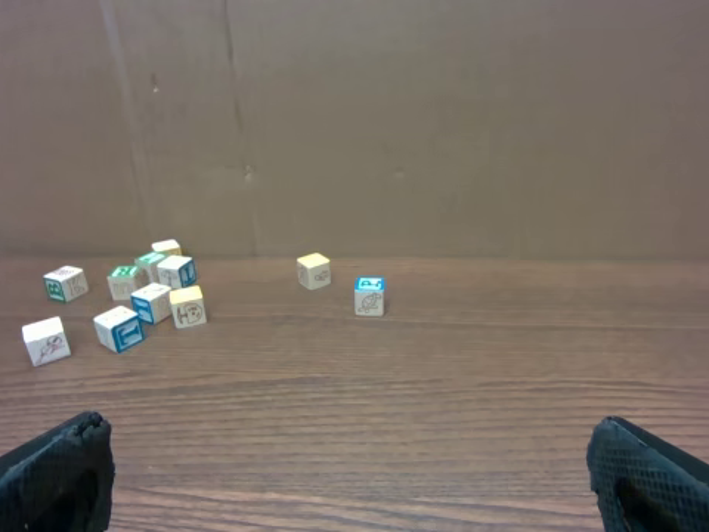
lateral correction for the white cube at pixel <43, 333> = left
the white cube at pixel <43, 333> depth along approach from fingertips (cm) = 29
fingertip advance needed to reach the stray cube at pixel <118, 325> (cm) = 30
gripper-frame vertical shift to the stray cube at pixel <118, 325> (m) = down: 0.16
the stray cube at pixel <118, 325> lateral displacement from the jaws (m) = left: 0.23
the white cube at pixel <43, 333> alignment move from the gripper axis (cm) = left: 29, down: 16
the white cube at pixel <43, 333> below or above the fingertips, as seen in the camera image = above
